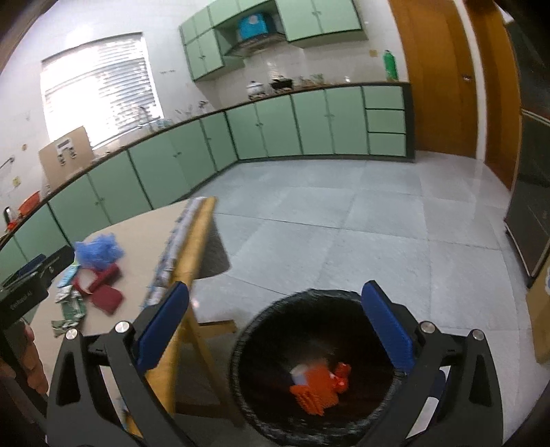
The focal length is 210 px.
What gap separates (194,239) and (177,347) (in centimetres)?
21.6

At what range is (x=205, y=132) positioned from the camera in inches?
83.36

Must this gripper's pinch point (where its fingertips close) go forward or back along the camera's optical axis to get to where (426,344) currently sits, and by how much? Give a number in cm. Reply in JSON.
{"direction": "back", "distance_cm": 7.7}

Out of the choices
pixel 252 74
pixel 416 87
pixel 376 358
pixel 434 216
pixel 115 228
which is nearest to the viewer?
pixel 376 358

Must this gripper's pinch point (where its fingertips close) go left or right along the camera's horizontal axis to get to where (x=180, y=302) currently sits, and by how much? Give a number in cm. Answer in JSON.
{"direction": "left", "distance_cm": 5.1}

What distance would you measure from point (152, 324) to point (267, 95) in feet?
8.588

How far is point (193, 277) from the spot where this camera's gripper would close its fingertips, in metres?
0.224

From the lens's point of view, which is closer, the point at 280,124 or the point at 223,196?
the point at 223,196

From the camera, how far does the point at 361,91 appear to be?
148.7cm

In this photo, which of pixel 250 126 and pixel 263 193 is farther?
pixel 250 126

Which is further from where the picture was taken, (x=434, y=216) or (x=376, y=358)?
(x=434, y=216)

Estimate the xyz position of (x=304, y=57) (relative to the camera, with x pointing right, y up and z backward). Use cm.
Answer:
(32.9, 196.8, -189.9)

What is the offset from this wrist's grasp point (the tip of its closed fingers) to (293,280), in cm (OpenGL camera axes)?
(6.9, -20.2, -74.5)

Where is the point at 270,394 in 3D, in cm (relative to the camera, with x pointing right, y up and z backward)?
(-1.4, -39.8, -37.7)

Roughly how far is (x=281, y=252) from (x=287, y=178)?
3.199ft

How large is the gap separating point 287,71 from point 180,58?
1.525 meters

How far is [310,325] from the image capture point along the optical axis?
46.3 centimetres

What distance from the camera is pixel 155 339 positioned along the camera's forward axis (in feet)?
0.220

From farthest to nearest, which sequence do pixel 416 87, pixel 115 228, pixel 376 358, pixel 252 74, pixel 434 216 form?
pixel 252 74, pixel 416 87, pixel 434 216, pixel 115 228, pixel 376 358

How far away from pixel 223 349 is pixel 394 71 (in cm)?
235.6

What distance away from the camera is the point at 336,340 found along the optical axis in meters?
0.459

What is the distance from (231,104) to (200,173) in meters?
1.361

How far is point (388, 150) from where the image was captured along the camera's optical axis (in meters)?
1.684

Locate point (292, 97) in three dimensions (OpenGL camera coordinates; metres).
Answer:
(0.161, 1.271, -1.831)

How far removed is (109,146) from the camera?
1310 mm

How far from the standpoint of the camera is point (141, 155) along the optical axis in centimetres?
154.4

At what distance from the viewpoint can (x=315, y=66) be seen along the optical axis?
1.912 m
